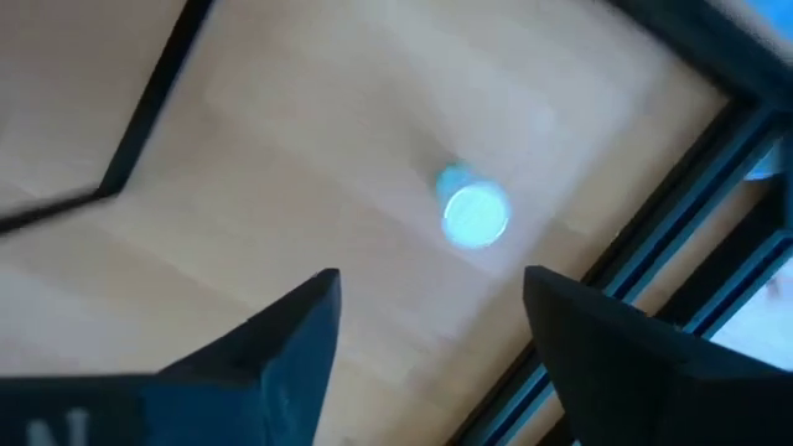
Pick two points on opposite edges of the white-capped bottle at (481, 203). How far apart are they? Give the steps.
Real span ≈ 2.6 cm
Endpoints: (441, 210), (507, 200)
Span in the image = √((507 − 441)² + (210 − 200)²) = 67 px
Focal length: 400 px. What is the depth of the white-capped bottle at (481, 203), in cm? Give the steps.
Depth = focal length × real span / span in the image = 400 × 2.6 / 67 = 15.5 cm
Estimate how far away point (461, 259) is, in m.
0.230
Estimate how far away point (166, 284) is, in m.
0.233
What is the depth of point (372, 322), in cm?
24.1
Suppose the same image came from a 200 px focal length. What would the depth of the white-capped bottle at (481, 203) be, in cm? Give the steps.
Depth = focal length × real span / span in the image = 200 × 2.6 / 67 = 7.8 cm
